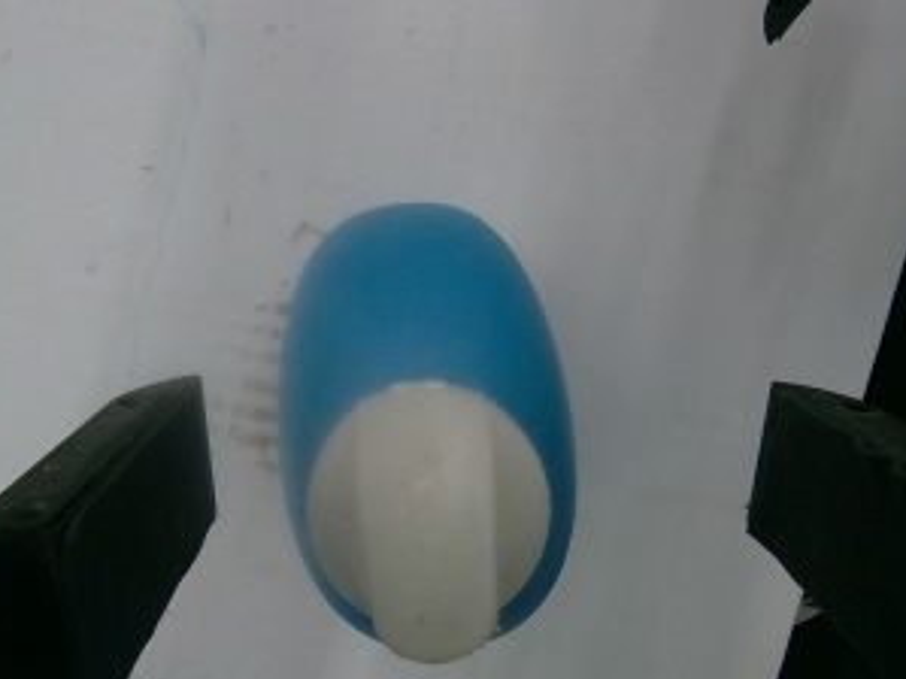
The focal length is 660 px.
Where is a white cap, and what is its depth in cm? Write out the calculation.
Position in the image: (428, 483)
Opposite edges: (347, 415), (508, 601)
Size in pixels = sqrt((508 - 347)^2 + (601 - 415)^2) = 246 px
True size ≈ 3.2 cm
Depth = focal length * true size / size in pixels = 660 * 3.2 / 246 = 8.6 cm
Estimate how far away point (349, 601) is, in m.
0.088
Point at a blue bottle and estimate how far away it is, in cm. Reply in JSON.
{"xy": [428, 431], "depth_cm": 8.5}
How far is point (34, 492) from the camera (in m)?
0.067
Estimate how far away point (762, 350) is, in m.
0.272
